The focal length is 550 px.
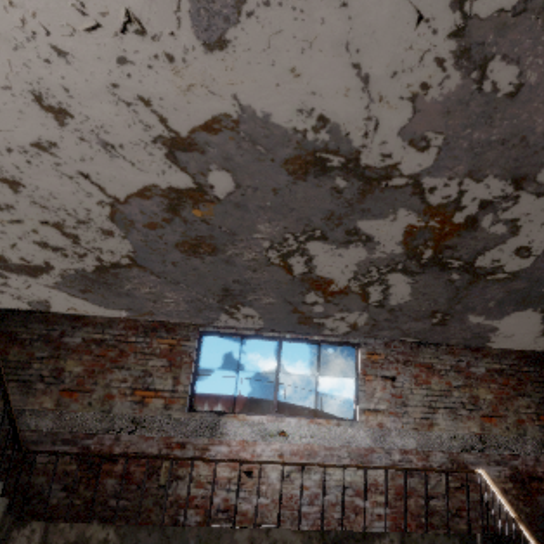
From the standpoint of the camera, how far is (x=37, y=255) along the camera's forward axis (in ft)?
13.6

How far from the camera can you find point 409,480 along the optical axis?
781 cm

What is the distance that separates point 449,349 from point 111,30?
7.65 metres

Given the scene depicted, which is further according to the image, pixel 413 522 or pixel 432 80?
pixel 413 522

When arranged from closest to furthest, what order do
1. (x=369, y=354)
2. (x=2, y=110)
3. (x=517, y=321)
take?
(x=2, y=110), (x=517, y=321), (x=369, y=354)

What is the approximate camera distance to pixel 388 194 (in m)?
3.12

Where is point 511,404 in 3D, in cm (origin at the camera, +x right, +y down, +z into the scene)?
(395, 217, 838)

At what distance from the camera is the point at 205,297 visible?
4.40 metres

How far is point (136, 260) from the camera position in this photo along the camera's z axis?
4.05 m

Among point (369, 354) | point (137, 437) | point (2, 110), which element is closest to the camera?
point (2, 110)

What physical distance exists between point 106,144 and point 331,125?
3.74ft

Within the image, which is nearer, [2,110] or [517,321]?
[2,110]

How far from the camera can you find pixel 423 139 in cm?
275

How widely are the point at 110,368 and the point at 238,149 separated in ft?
21.7

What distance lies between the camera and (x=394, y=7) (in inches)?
87.8

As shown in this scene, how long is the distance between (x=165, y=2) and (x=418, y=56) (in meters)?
0.99

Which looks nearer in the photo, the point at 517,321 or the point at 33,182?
the point at 33,182

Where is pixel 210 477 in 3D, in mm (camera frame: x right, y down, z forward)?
(-864, 2992, 7975)

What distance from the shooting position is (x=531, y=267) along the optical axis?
3535 mm

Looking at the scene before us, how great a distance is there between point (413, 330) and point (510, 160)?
6.71 ft

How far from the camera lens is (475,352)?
888cm

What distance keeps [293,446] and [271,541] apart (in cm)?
219

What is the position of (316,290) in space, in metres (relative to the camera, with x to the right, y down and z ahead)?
(0.35, 0.15, 4.12)
